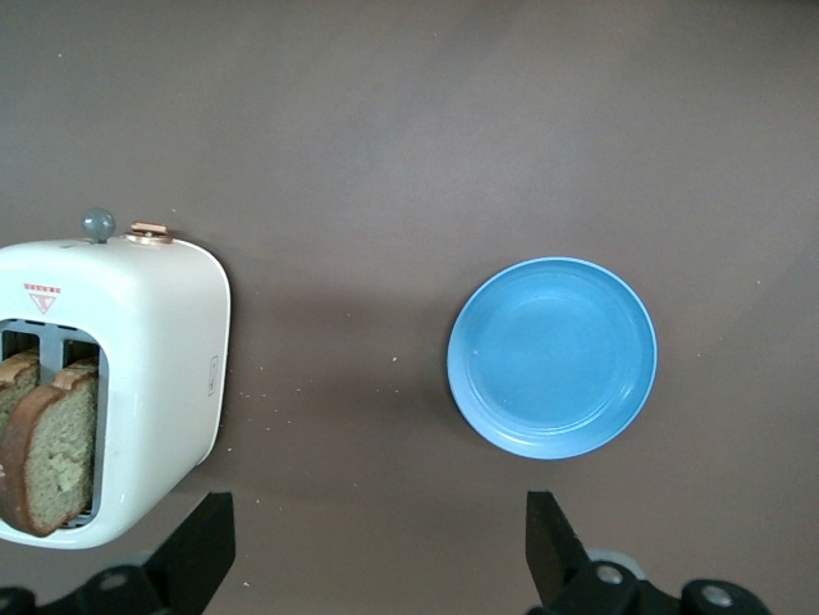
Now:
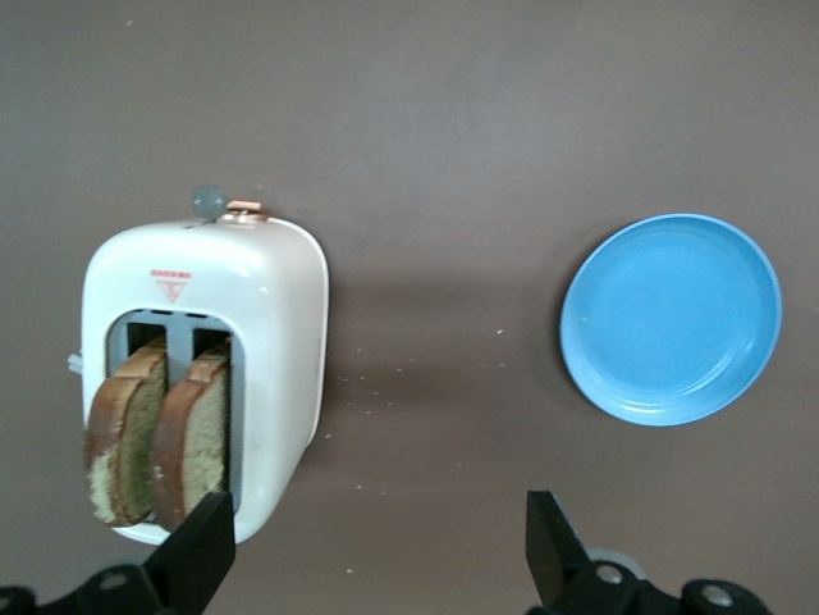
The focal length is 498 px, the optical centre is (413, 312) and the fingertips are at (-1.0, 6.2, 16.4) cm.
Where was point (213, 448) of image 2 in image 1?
[74, 452]
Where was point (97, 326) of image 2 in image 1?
out of view
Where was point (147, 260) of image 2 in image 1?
[21, 274]
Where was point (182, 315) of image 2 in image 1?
[54, 327]
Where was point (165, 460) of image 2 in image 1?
[9, 460]
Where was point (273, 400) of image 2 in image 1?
[137, 410]
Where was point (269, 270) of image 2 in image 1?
[137, 291]
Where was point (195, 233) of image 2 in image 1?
[69, 253]
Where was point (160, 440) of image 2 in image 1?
[7, 440]
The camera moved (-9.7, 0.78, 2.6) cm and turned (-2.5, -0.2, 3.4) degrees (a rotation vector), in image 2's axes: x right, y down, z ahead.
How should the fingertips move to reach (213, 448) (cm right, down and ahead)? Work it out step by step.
Same point in image 1: (74, 452)
Lens distortion: small
Without the rotation = (74, 452) rotated by (2.5, 0.2, -3.4) degrees = (89, 448)
Shift in x = 89 - 213 = -124 px
Pixels from centre = 89 - 413 = -324 px
Depth = (focal length * move right - pixels from centre * move ahead) / shift = (498 * (-9.7) - (-324) * 2.6) / (-124) = (-4830.6 - (-842.4)) / (-124) = -3988.2 / (-124) = 32.2 cm
Right of the camera = (x - centre x) * depth / focal length = (213 - 413) * 32.2 / 498 = -12.9 cm
Down from the camera = (y - centre y) * depth / focal length = (448 - 312) * 32.2 / 498 = 8.8 cm
Offset = (right, down, depth) - fingertips = (-12.9, 8.8, 32.2) - (-1.0, 6.2, 16.4) = (-11.9, 2.6, 15.8) cm
Between the fingers? no
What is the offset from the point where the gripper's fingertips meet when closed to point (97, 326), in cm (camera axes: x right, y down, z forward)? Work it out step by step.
Same point in image 1: out of view, so can't triangulate
Estimated depth ~ 30.4 cm
Right of the camera ~ -19.5 cm
Down from the camera ~ 0.8 cm
Offset = (right, down, depth) - fingertips = (-19.5, 0.8, 30.4) - (-1.0, 6.2, 16.4) = (-18.5, -5.4, 14.0) cm
Between the fingers? no
